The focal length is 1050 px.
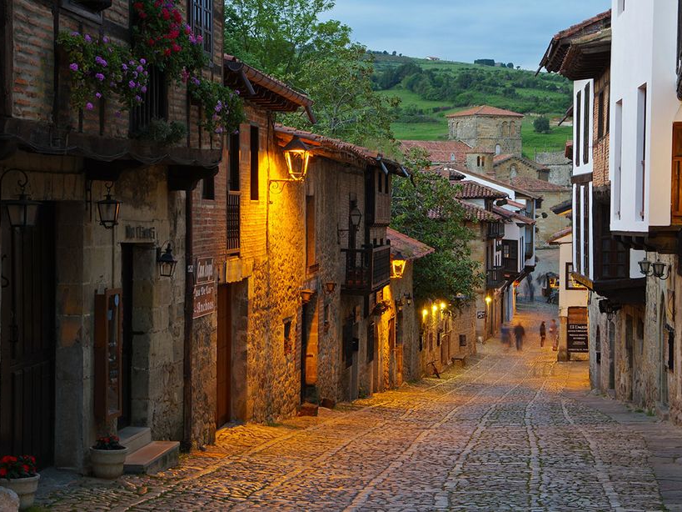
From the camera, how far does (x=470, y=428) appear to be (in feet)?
59.8

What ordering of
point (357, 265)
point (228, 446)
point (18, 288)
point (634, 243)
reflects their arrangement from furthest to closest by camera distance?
1. point (357, 265)
2. point (634, 243)
3. point (228, 446)
4. point (18, 288)

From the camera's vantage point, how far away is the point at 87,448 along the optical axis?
10438 millimetres

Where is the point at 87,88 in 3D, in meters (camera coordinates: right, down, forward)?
(-2.16, -1.42, 8.93)

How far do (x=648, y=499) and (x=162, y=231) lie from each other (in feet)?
20.5

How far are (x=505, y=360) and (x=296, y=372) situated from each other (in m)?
30.6

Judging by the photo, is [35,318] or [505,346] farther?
[505,346]

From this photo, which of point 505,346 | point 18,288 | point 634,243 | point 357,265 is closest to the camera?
point 18,288

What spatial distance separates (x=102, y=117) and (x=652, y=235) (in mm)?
9764

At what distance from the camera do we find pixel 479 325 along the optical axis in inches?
2240

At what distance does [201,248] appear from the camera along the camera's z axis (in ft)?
45.9

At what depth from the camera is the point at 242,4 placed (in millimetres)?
45099

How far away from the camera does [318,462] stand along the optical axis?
13.2m

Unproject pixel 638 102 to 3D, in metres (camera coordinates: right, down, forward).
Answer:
(4.94, -2.54, 17.29)

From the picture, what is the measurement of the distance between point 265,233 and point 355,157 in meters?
5.53

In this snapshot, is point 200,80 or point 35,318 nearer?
point 35,318

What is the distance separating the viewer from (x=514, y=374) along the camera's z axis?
41.9 m

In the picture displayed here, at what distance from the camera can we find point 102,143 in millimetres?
9289

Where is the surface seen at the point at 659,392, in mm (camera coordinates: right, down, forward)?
(6595, 2816, 21506)

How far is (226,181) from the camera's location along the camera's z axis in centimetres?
1534

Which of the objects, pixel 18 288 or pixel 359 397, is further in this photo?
pixel 359 397

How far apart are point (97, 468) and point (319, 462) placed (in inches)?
143

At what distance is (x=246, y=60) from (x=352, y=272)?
54.9ft
